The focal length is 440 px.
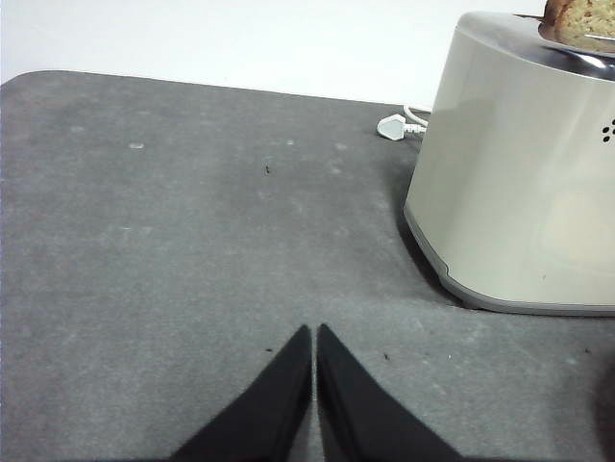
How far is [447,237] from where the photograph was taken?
31.3cm

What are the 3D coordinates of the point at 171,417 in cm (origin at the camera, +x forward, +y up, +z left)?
(22.7, -9.6, 7.4)

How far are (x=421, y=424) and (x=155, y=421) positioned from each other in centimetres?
19.2

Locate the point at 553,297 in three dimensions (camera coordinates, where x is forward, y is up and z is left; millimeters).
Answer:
(305, -46, -166)

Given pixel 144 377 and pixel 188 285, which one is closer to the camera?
pixel 144 377

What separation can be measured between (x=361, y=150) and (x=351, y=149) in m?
0.014

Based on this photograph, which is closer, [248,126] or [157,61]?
[248,126]

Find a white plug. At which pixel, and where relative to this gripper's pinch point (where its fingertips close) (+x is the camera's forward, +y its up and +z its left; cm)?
(392, 127), offset (48.0, 17.3, -10.6)

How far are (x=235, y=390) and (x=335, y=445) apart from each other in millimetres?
166

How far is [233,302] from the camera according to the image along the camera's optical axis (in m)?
0.302

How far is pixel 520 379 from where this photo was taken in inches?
10.93

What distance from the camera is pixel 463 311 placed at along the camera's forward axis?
32.4 centimetres

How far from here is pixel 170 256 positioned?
0.335 meters

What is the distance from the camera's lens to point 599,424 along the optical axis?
0.256m

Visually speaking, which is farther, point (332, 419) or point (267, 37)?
point (267, 37)

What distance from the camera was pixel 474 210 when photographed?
287 mm

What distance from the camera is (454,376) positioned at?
27.2 cm

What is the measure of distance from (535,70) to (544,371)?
18.7 cm
